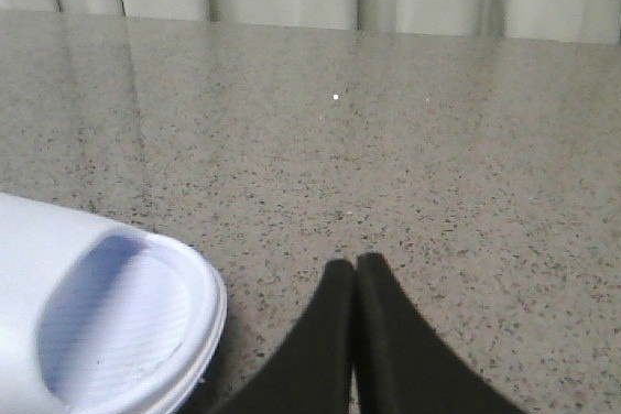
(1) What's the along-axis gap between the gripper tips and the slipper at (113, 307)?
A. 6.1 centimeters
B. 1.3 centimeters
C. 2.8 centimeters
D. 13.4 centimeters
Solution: A
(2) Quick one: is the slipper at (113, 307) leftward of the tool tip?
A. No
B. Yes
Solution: B
